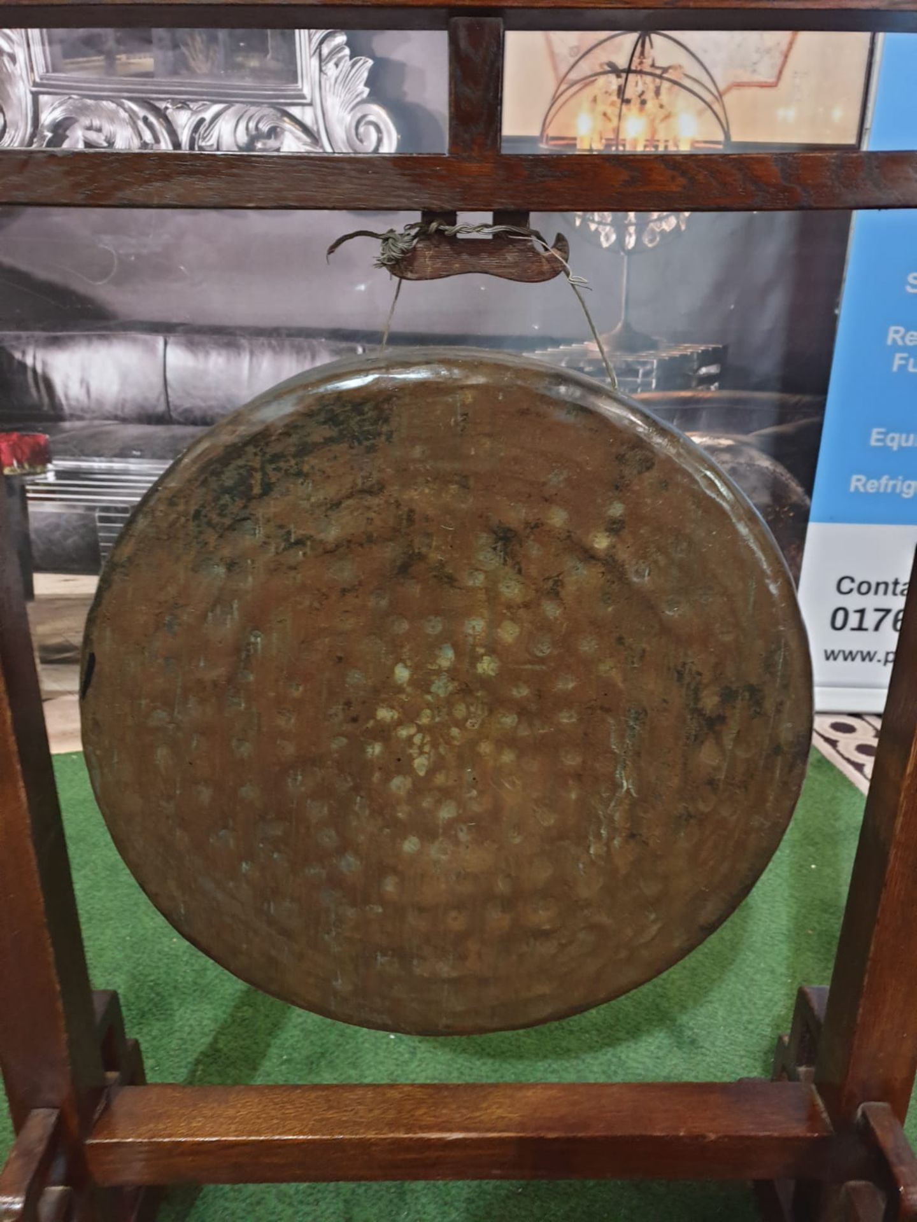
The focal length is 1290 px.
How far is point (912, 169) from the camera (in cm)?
85.4
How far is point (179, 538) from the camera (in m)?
0.917
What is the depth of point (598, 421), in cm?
90.6
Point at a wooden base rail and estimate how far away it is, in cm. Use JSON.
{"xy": [454, 1130], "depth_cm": 103.6}
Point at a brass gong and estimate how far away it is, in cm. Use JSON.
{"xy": [444, 692], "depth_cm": 96.4}
